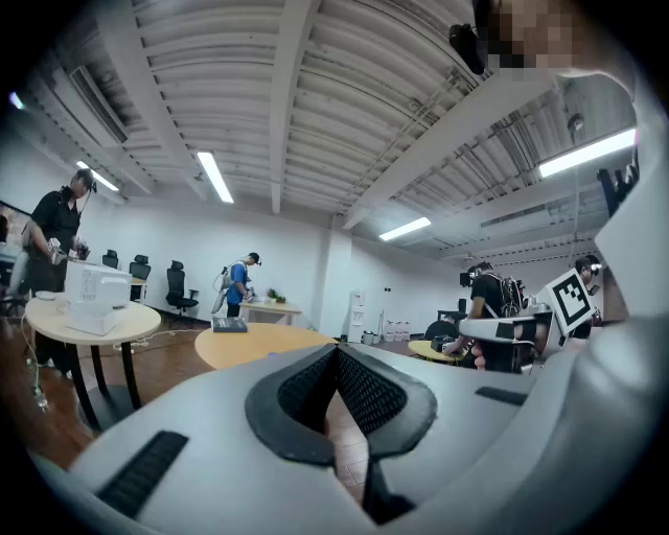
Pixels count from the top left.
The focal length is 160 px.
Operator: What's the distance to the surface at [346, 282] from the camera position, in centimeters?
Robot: It's about 365.1 centimeters away.
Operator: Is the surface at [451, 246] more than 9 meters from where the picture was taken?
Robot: No
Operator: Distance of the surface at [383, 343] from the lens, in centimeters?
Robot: The surface at [383, 343] sits about 369.2 centimeters away.
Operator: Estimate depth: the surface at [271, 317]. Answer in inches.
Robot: Roughly 125.7 inches from the viewpoint.
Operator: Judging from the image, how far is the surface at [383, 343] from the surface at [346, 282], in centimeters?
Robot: About 183.9 centimeters, straight-line.
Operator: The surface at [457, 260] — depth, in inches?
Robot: The depth is 214.4 inches.
